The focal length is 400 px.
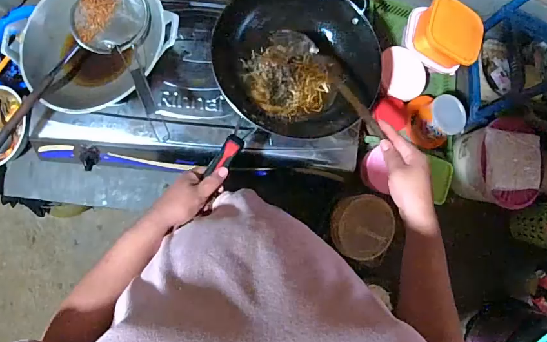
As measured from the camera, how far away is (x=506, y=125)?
797mm

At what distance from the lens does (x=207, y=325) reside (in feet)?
0.933

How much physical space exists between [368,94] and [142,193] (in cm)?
53.7

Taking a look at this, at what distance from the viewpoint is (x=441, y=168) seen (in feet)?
3.043

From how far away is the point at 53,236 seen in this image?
4.720ft

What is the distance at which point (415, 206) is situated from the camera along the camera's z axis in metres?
0.533

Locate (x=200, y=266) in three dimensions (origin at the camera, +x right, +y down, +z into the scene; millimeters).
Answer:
(-72, 93, 376)

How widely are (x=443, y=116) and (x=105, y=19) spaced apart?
72.1 centimetres

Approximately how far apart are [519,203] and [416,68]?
40.7cm

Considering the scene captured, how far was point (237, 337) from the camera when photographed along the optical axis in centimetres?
27.5

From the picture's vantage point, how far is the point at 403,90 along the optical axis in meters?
0.880

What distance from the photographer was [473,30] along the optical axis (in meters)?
0.837

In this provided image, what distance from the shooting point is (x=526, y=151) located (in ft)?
2.637

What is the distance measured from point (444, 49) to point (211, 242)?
72.2 centimetres

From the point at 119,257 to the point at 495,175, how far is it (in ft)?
2.507

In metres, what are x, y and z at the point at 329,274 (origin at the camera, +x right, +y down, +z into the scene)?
(0.056, 0.104, 0.386)

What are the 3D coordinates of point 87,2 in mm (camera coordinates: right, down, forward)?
(-353, -335, 654)
